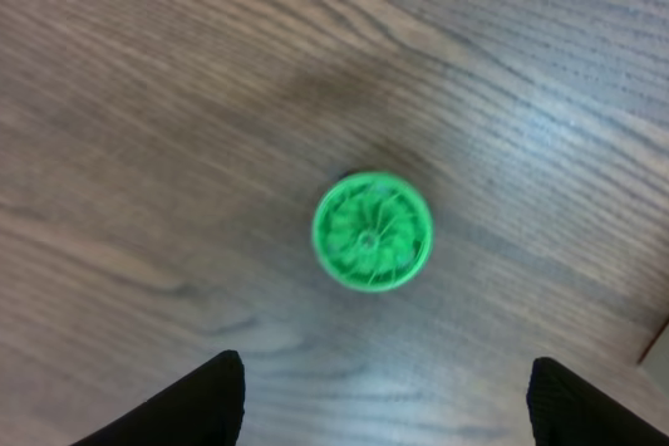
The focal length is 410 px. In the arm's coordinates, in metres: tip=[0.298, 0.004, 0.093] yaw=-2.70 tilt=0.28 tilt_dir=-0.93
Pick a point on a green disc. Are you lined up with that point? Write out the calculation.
Green disc: pixel (372, 224)
Where the gripper would land: (398, 274)
Offset right in the picture ~ -0.011 m
Offset up in the picture ~ 0.022 m
Picture right, in the arm's axes = (cos(yaw), sin(yaw)) = (cos(-2.70), sin(-2.70)) = (-0.904, -0.427)
Picture up, in the arm's axes = (-sin(yaw), cos(yaw)) = (0.427, -0.904)
Move = offset right * picture right + offset up * picture up = -0.011 * (-0.904, -0.427) + 0.022 * (0.427, -0.904) = (0.019, -0.015) m
New position = tip + move = (0.298, 0.004) + (0.019, -0.015) = (0.317, -0.011) m
Length of the move = sqrt(0.019**2 + (-0.015)**2) = 0.024 m
Lined up (within 0.02 m)? 0.024 >= 0.02, so no
